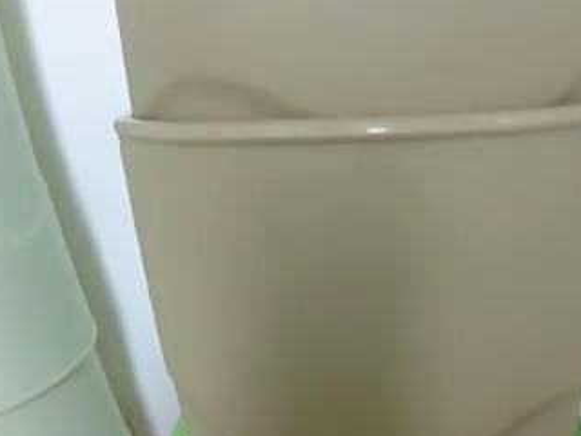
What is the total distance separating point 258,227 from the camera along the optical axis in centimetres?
6.1

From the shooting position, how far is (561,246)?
6.5cm

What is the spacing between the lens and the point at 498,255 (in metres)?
0.062

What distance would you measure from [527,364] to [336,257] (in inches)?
1.05

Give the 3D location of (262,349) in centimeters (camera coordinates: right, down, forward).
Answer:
(-0.3, 1.4, 6.7)

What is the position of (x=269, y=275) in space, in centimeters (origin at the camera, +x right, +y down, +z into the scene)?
(-0.2, 0.6, 6.3)

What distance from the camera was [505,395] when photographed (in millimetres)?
68

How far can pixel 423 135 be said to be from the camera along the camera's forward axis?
0.056 meters

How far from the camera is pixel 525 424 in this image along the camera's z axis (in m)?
0.072

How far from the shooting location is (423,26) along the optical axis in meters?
0.055

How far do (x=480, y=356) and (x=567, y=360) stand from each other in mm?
15

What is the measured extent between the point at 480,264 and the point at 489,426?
2.1cm

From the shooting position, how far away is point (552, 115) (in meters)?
0.059

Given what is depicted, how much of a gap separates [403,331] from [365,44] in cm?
2.8

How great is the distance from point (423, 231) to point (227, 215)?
19 mm

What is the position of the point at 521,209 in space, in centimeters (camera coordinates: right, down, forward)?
(2.3, -0.1, 6.1)

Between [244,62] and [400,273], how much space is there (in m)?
0.025

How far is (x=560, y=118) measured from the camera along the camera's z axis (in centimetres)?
5.9
